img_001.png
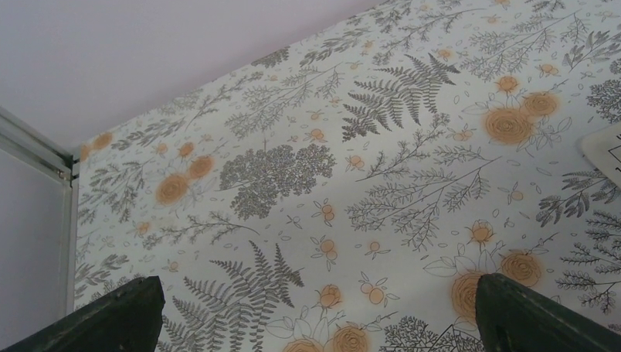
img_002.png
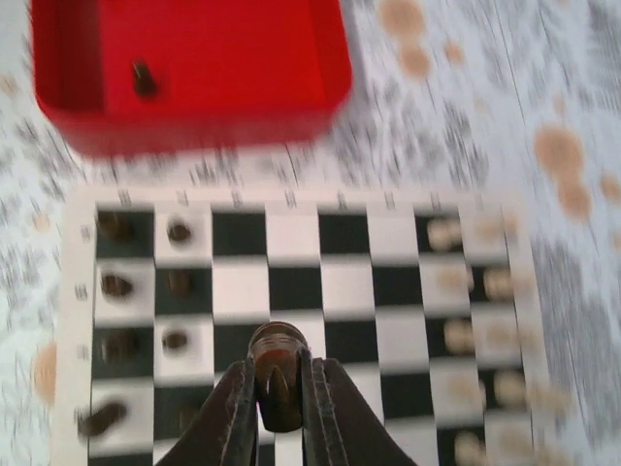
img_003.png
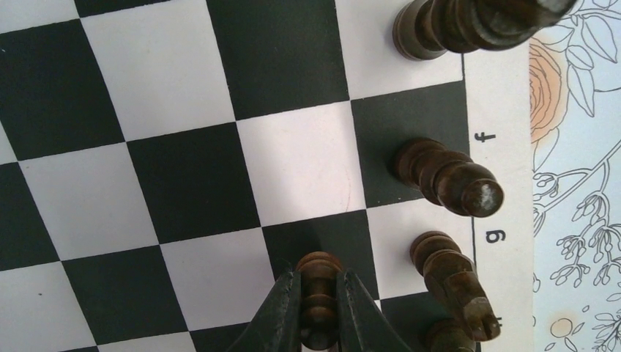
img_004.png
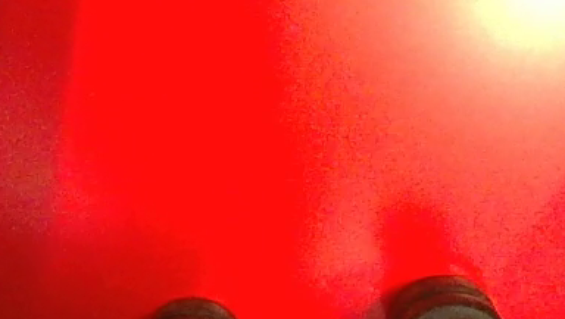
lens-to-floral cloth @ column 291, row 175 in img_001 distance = 35.6 cm
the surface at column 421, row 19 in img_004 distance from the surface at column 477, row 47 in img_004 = 0.8 cm
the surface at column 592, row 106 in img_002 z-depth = 38.1 cm
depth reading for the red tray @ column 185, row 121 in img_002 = 23.6 cm
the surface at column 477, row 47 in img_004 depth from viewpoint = 8.5 cm
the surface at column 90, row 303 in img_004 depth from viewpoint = 10.1 cm
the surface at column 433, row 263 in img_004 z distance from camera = 10.1 cm
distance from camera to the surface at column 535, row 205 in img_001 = 28.2 cm
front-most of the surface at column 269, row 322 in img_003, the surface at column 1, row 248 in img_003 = the surface at column 269, row 322 in img_003
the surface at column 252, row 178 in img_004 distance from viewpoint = 9.2 cm
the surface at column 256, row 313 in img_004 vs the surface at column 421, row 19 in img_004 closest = the surface at column 421, row 19 in img_004
